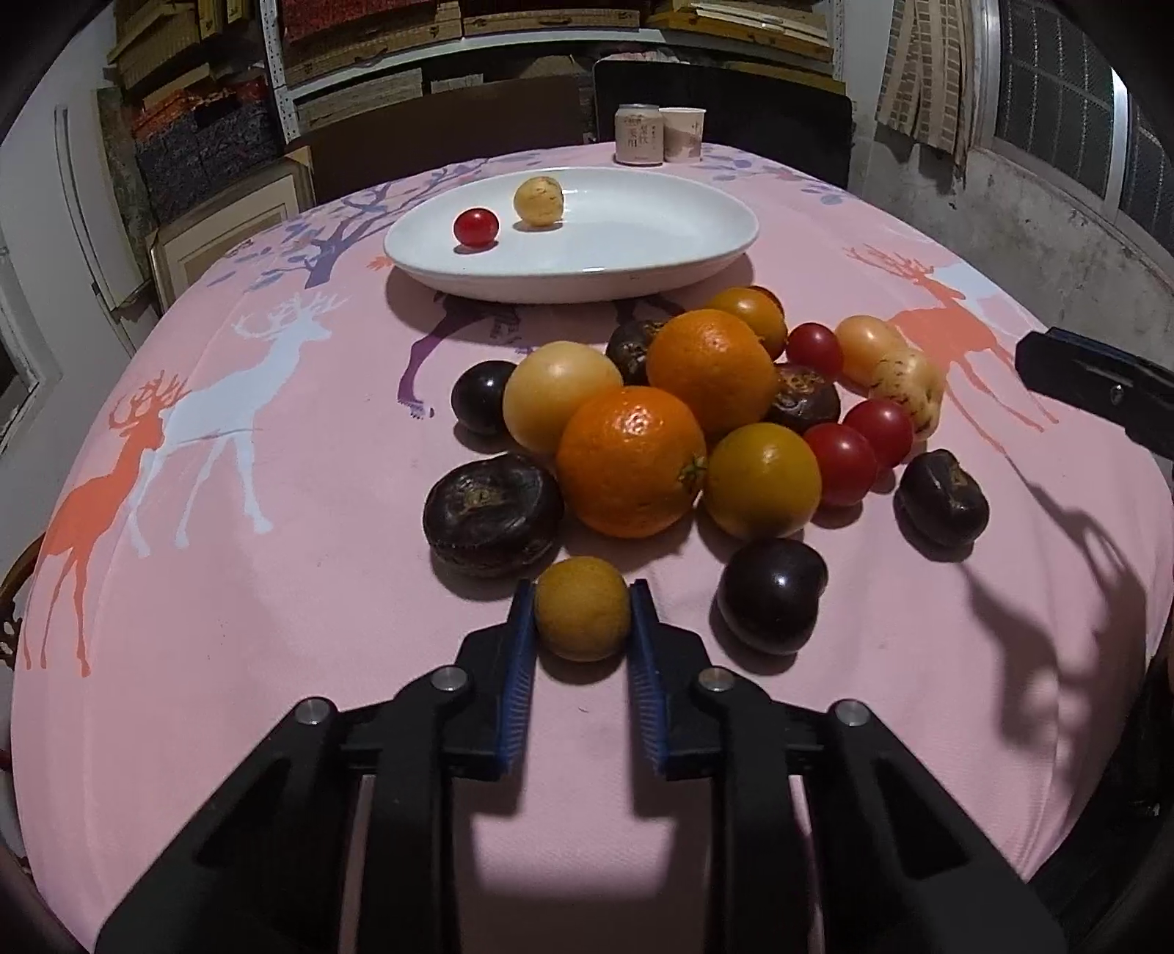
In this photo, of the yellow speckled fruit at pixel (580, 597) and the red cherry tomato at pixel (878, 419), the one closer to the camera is the yellow speckled fruit.
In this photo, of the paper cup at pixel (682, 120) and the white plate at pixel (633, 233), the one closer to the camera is the white plate.
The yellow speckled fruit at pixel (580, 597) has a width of 2.4 cm.
